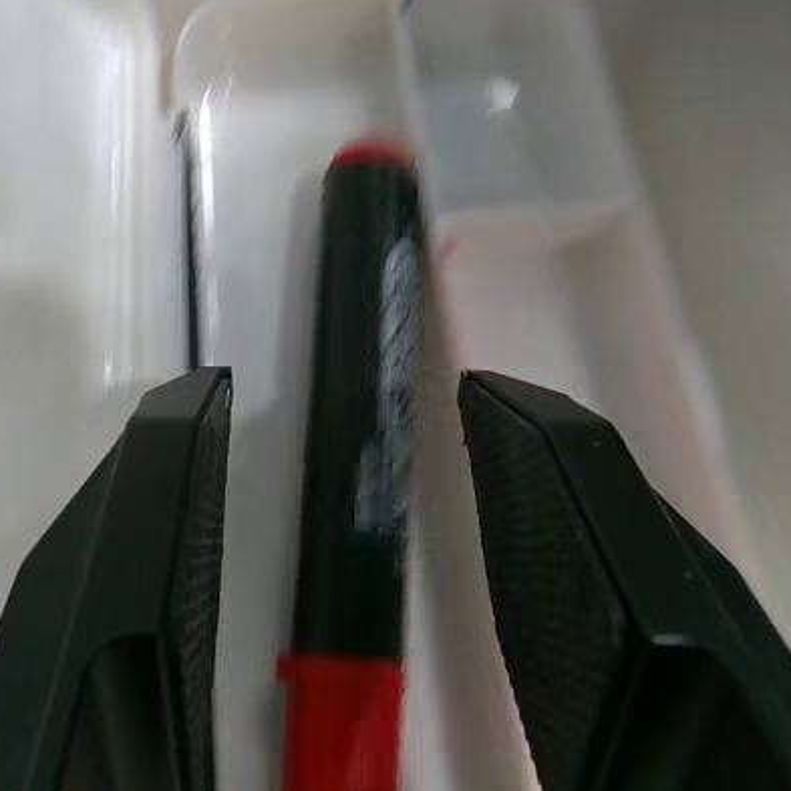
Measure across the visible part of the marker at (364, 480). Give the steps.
True span ≈ 1.6 cm
Edge pixels: (305, 477), (407, 483)
Span in the image = √((407 - 305)² + (483 - 477)²) = 102 px
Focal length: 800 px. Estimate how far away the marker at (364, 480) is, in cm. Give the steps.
Depth = focal length · true span / span in the image = 800 · 1.6 / 102 = 12.5 cm
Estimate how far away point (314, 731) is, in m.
0.115
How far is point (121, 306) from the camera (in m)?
0.145
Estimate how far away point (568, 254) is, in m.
0.151
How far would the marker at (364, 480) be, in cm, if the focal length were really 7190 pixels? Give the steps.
Depth = focal length · true span / span in the image = 7190 · 1.6 / 102 = 112.8 cm
